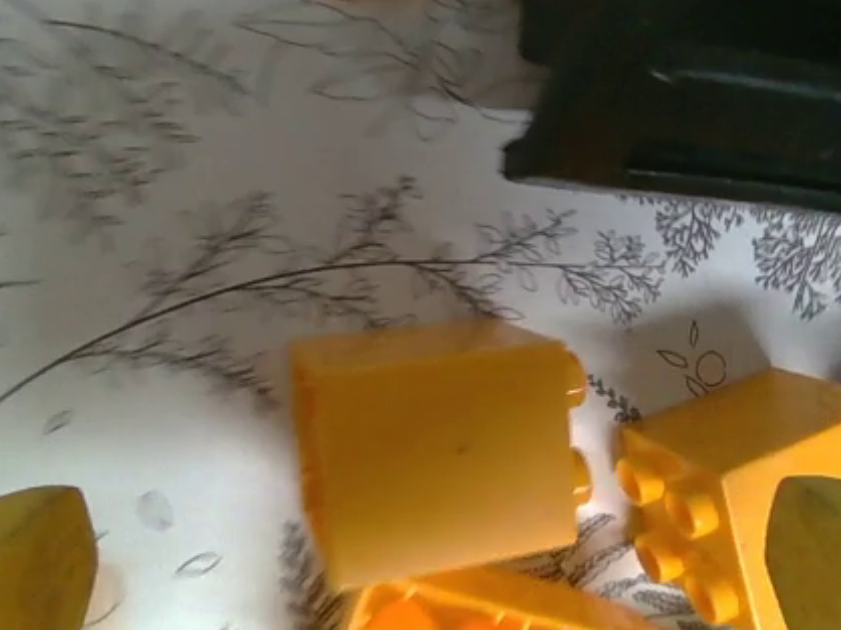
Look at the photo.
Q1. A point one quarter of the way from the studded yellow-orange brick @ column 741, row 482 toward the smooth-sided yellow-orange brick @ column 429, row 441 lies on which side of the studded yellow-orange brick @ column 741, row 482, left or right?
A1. Left

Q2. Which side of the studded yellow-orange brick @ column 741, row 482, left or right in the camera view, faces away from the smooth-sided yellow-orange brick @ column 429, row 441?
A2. Right

